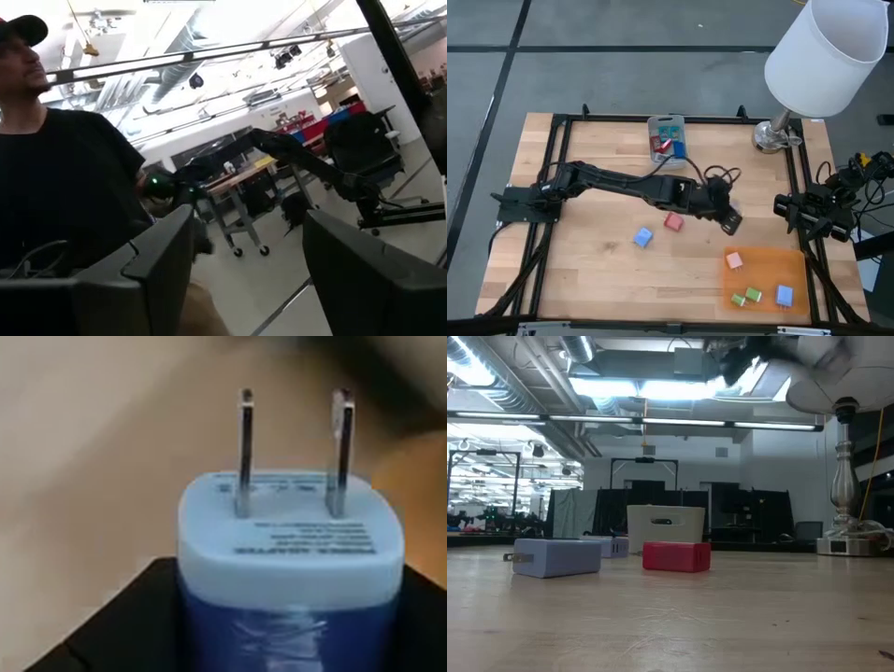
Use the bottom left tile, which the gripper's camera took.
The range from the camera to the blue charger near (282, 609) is 3.3 in.
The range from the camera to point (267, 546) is 3.4 in.
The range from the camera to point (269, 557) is 3.3 in.
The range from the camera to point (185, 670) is 3.7 in.
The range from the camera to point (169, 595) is 3.6 in.
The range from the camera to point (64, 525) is 12.2 in.
